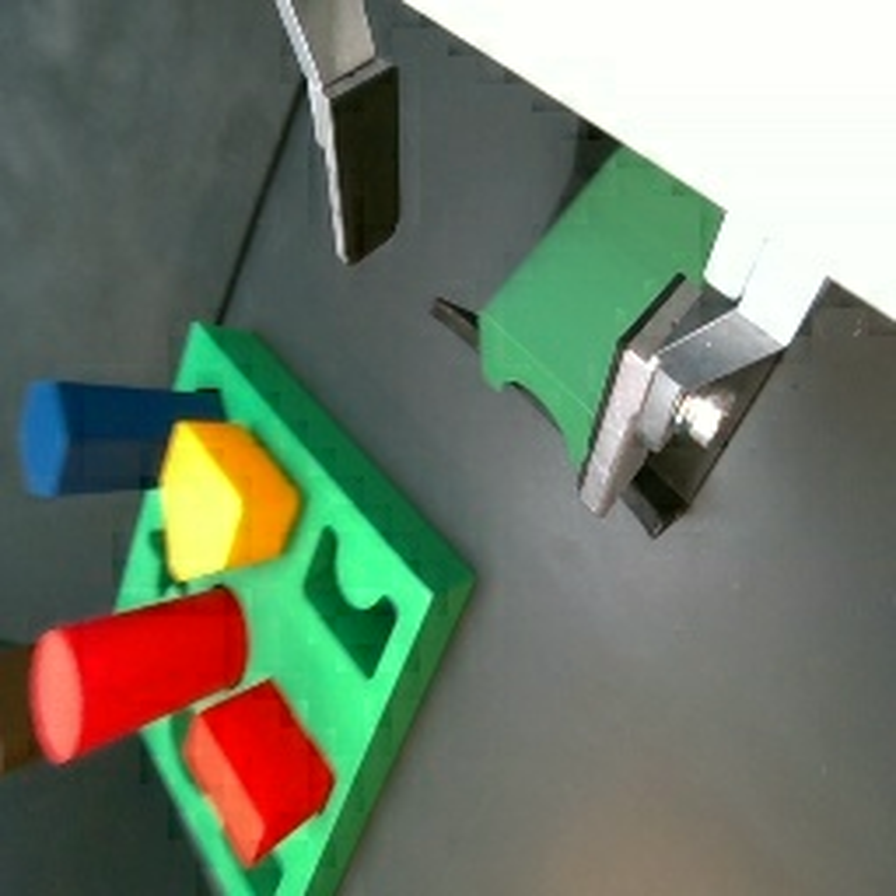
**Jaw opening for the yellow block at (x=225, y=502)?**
7.7 cm or so.

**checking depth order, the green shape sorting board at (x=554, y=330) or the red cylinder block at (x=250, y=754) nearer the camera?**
The closer one is the green shape sorting board.

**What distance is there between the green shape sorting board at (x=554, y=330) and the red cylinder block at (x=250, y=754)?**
Approximately 23.2 cm.

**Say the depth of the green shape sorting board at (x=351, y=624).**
About 32.8 cm from the camera.

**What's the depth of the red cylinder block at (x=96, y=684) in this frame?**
About 27.1 cm.

